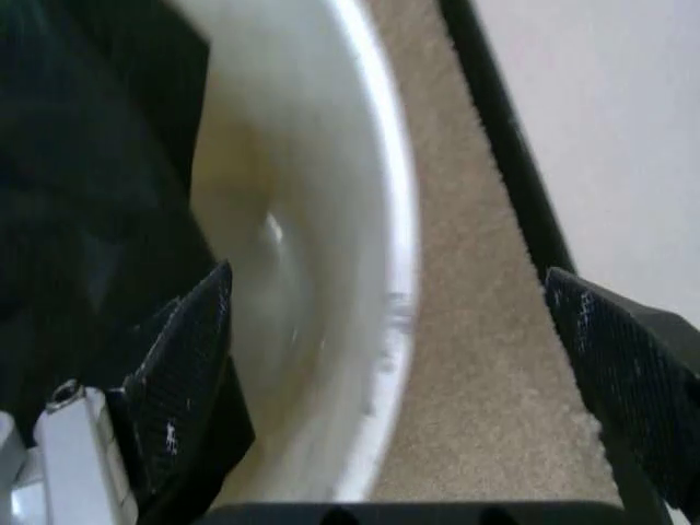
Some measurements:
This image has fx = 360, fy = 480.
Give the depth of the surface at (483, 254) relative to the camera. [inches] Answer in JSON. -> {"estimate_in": 17.2}
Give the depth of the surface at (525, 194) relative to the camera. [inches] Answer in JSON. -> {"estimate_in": 16.6}
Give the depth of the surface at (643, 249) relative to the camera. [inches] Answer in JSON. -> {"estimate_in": 12.2}
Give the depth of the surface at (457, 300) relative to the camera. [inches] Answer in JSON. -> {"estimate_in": 16.8}
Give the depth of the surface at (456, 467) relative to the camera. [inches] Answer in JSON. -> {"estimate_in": 15.9}
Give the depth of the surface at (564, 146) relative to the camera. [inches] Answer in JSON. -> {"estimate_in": 13.9}
